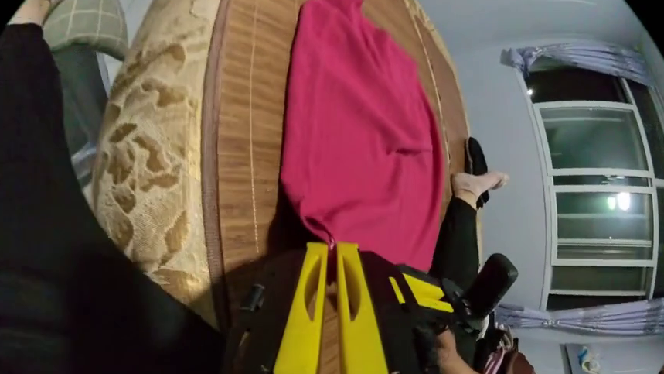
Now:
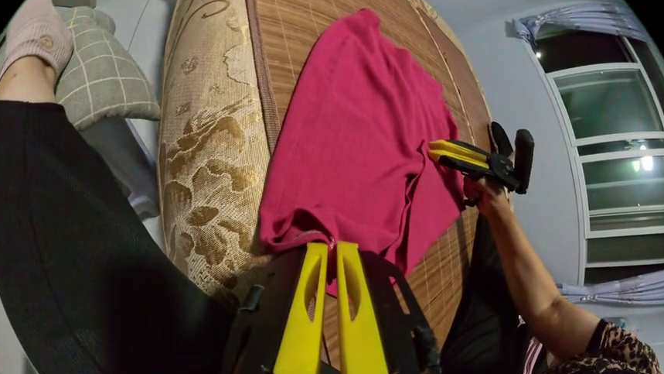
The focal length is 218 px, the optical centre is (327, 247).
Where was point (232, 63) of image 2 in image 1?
[198, 2]
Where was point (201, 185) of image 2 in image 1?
[131, 102]
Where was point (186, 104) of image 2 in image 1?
[146, 35]
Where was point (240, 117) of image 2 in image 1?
[187, 44]
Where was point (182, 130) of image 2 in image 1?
[134, 57]
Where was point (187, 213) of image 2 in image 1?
[110, 131]
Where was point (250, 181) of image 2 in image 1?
[176, 99]
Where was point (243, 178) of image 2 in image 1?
[170, 96]
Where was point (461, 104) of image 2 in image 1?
[440, 109]
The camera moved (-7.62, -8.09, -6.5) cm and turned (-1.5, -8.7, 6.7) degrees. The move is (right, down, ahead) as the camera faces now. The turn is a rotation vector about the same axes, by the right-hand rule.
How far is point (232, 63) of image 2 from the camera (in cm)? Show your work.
In image 1: (198, 2)
Lens distortion: too large to triangulate
Depth by eye ≈ 26.4 cm
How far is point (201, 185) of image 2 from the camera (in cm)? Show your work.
In image 1: (131, 102)
Lens distortion: too large to triangulate
Depth by eye ≈ 28.2 cm
